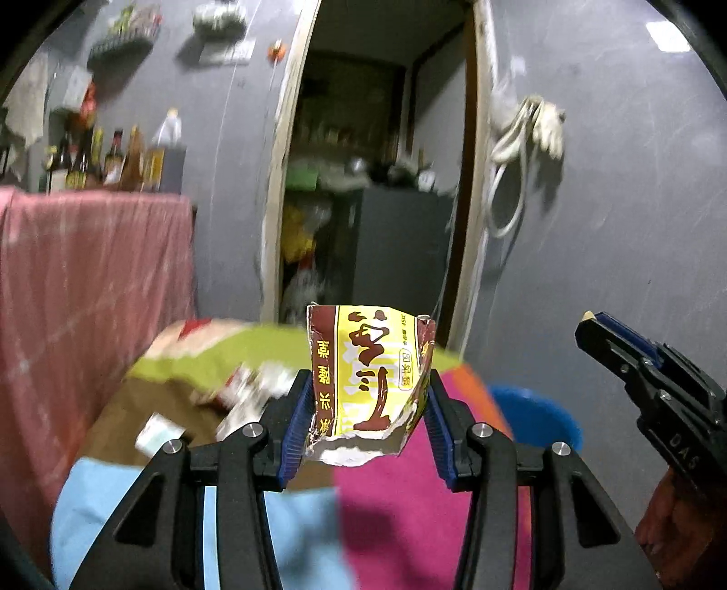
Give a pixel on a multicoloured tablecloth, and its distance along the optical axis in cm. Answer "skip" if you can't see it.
(409, 499), 19 centimetres
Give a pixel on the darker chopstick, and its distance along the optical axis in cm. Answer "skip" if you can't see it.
skip
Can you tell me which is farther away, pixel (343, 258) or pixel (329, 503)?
pixel (343, 258)
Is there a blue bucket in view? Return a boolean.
True
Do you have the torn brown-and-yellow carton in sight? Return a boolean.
True
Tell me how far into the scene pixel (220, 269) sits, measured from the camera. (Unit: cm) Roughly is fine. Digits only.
73
